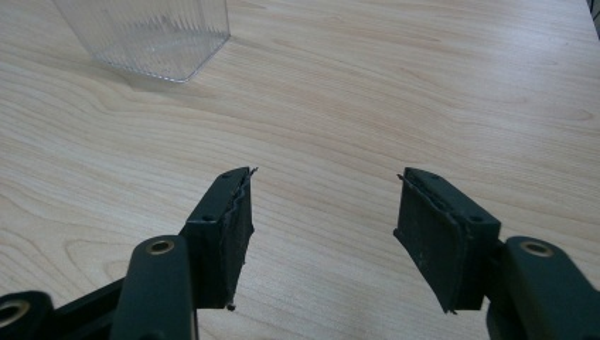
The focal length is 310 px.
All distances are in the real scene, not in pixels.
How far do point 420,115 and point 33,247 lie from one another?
250 mm

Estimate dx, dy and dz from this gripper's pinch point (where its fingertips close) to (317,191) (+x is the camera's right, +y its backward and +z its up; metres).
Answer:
(0.002, -0.070, -0.007)

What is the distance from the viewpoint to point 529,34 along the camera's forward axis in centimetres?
28.8

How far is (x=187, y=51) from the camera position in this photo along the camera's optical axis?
236 mm

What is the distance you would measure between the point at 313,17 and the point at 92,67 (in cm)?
20.6

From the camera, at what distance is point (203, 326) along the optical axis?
139 mm

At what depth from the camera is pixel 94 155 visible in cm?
20.0

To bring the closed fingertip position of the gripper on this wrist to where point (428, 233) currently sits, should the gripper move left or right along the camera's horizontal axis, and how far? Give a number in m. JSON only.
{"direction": "right", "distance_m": 0.027}

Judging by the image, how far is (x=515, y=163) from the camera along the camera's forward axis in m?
0.195

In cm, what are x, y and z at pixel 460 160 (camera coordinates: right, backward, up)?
(10.3, -19.7, 0.6)

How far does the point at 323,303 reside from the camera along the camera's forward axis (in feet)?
0.475

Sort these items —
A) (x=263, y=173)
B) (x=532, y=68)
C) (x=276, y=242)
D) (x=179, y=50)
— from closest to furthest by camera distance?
(x=276, y=242) → (x=263, y=173) → (x=179, y=50) → (x=532, y=68)

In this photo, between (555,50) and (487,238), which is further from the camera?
(555,50)

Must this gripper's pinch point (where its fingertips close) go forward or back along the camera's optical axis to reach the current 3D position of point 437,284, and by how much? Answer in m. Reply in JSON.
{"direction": "back", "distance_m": 0.031}

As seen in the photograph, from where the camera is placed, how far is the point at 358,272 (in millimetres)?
153

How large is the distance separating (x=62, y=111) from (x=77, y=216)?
10.0 centimetres

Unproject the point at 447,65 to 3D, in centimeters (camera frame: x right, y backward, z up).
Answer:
(12.5, -25.8, 8.7)

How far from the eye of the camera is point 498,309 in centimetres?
6.7

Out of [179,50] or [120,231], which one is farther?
[179,50]

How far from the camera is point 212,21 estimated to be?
25.5 cm

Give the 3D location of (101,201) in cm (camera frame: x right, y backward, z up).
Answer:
(-11.6, -17.9, -1.9)

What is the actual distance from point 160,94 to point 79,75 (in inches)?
3.05

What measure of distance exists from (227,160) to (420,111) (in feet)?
0.469

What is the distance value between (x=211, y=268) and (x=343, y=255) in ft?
0.325

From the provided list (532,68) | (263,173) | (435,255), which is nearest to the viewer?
(435,255)

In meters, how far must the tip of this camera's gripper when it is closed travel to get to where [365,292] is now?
0.067

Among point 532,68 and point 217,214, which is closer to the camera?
point 217,214
